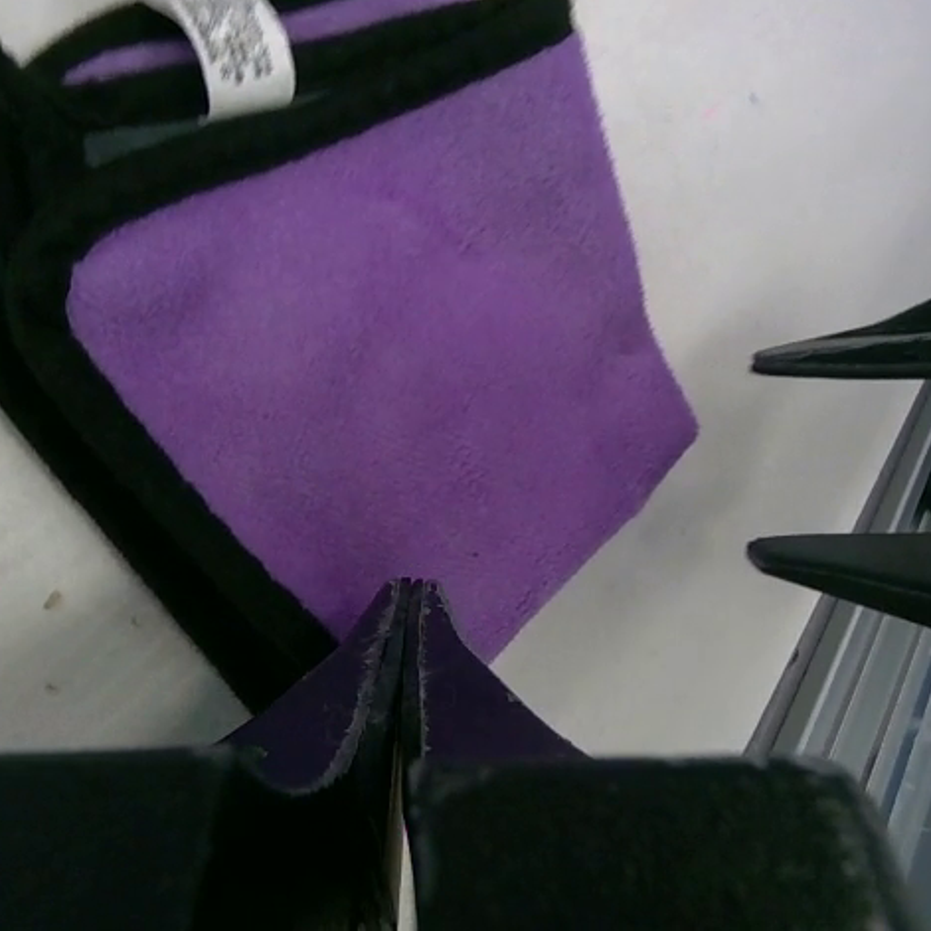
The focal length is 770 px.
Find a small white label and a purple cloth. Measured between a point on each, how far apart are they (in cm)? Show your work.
Small white label: at (232, 22), depth ≈ 14.6 cm
Purple cloth: at (380, 338), depth ≈ 17.3 cm
Difference in the image plane ≈ 6.2 cm
Depth difference = 17.3 - 14.6 = 2.7 cm
Straight-line distance = √(difference in the image plane² + depth difference²) = √(6.2² + 2.7²) = 6.8 cm
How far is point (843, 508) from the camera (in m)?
0.313
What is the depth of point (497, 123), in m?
0.181
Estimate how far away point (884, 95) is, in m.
0.380
